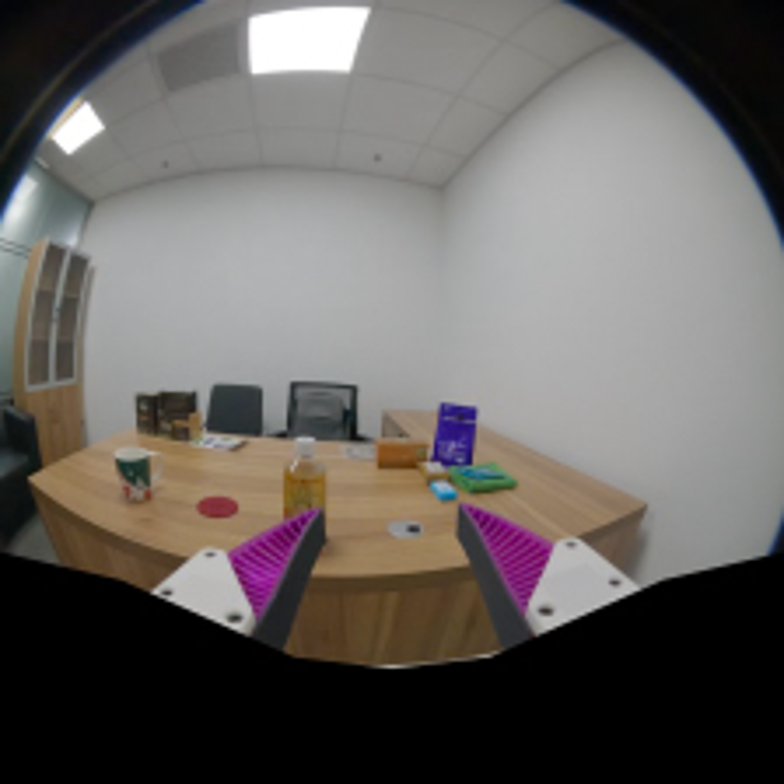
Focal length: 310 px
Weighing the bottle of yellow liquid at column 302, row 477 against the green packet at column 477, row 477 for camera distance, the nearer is the bottle of yellow liquid.
